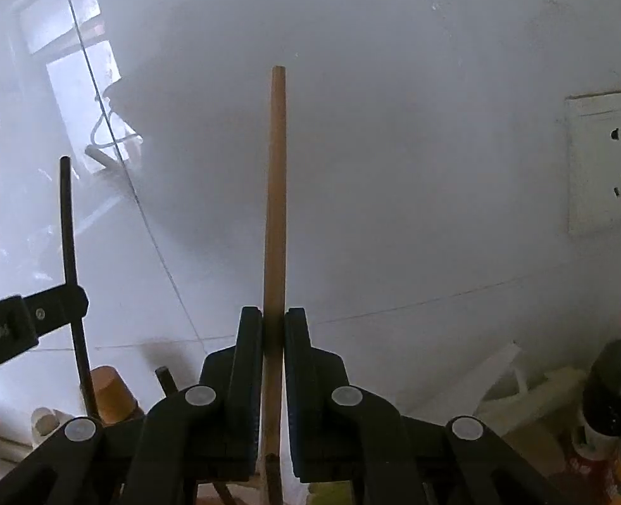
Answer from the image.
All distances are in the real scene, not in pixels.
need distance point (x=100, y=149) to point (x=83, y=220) 0.061 meters.
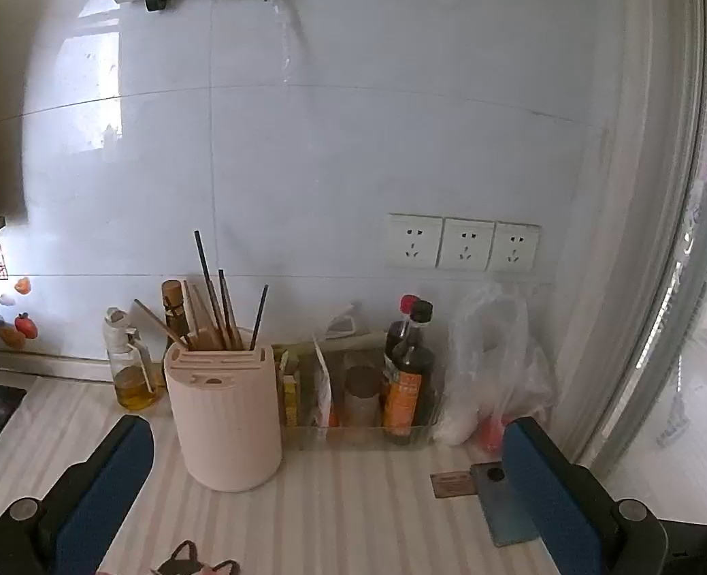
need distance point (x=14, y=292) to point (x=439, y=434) 0.921 meters.
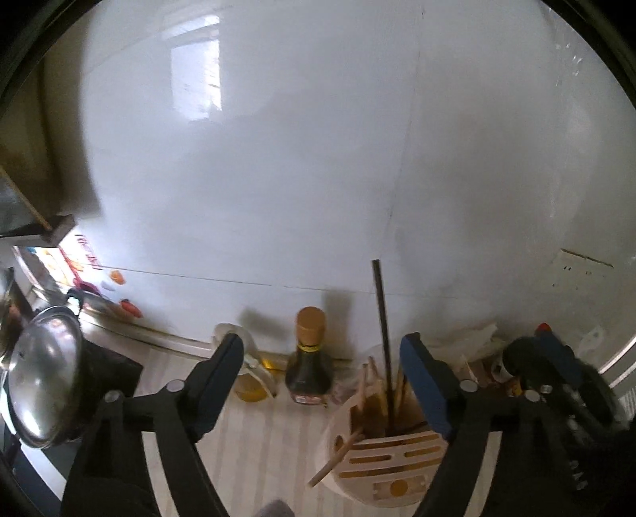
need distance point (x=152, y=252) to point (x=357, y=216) 0.252 meters.
